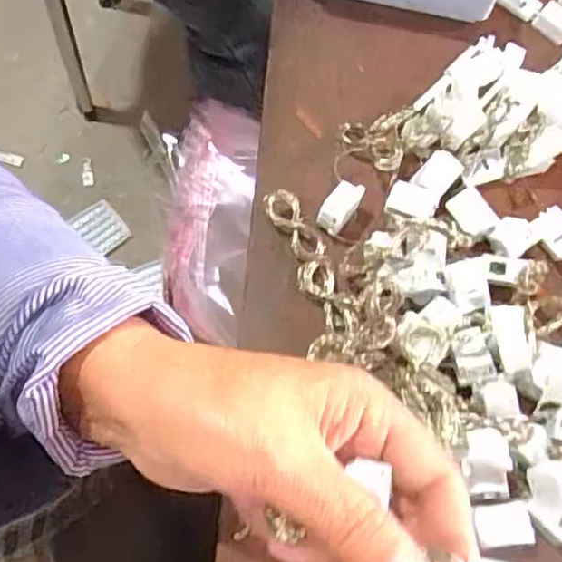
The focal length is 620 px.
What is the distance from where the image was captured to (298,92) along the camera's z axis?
399mm

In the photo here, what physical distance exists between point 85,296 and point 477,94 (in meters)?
0.266

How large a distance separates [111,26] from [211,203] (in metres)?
0.807

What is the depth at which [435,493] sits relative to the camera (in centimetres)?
22.6

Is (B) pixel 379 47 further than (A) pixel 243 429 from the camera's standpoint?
Yes

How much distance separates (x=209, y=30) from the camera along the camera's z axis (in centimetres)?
72.3

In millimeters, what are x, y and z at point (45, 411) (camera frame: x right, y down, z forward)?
(-88, 49, 241)

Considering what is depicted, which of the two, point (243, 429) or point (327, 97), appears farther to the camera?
point (327, 97)

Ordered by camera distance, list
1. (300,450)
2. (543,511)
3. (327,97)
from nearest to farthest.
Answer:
(300,450)
(543,511)
(327,97)

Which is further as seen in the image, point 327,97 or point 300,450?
point 327,97

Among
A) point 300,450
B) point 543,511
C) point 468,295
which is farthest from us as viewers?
point 468,295

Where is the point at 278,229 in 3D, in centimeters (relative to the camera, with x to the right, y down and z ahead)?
(-0.1, -2.9, 35.0)

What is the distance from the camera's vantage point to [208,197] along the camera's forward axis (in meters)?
0.825

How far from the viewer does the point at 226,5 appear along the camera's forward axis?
706 mm

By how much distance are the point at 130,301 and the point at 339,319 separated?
0.123 meters

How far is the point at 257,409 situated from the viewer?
0.218 meters

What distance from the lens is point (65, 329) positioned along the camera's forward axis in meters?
0.241

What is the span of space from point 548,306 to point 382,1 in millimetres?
233

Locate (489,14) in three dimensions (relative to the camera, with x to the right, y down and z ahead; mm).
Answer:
(144, -184, 416)

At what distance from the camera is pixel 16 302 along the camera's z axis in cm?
25.8

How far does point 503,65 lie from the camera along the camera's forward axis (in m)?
0.389

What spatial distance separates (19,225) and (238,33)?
19.24 inches
